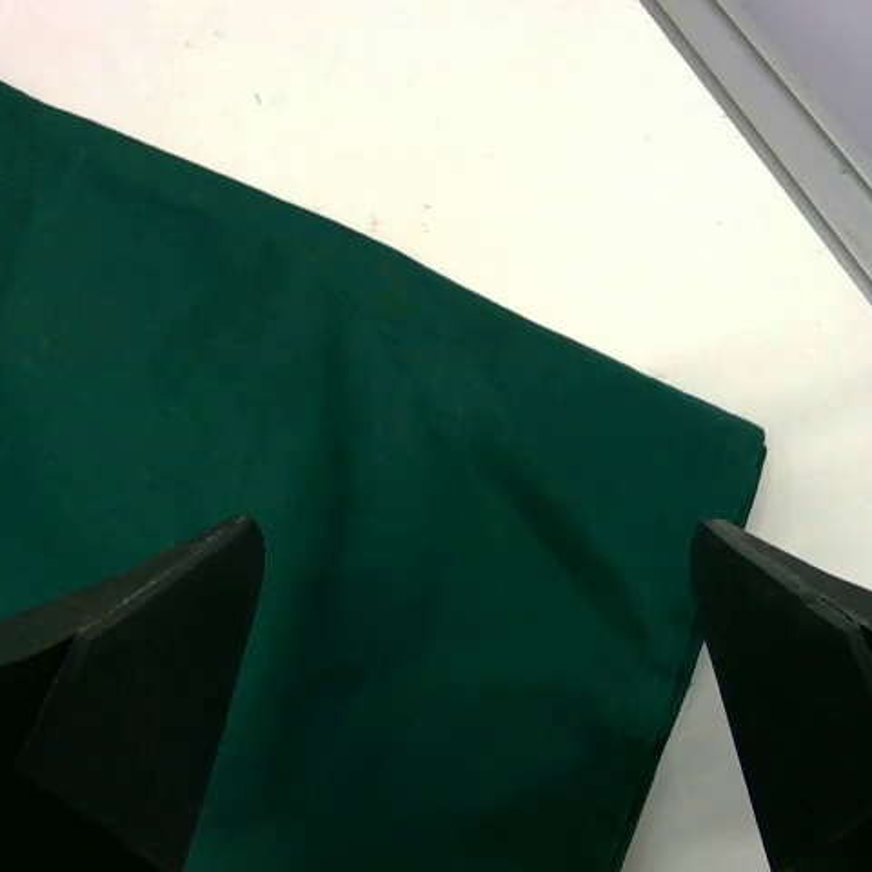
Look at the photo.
Q1. Lateral shift needed to align the end effector with the aluminium rail at x=862, y=202, in centimetres? No need to be exact. Number only. Use signs: + is left.
A1. -16

Q2. How much reach is still needed along the approach axis to get level with the aluminium rail at x=862, y=202, in centimetres? No need to be exact. Number only.
A2. 18

